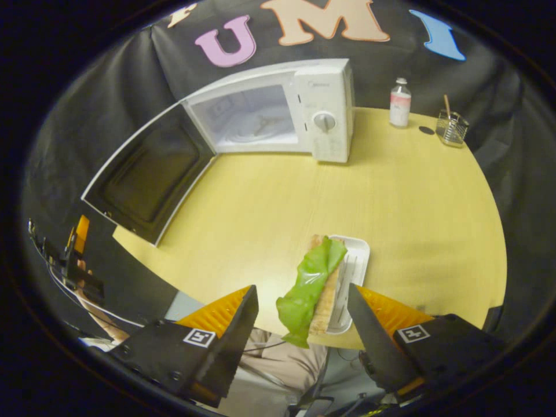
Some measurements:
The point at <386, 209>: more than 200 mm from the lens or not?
Yes.
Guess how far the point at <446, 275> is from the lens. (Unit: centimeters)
19.0 cm from the camera.
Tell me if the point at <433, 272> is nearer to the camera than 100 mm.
No.
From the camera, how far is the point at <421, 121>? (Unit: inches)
About 17.9 in.
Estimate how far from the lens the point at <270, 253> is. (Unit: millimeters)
310 mm or so.
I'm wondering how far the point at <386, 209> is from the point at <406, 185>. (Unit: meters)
Best guess: 0.092 m.
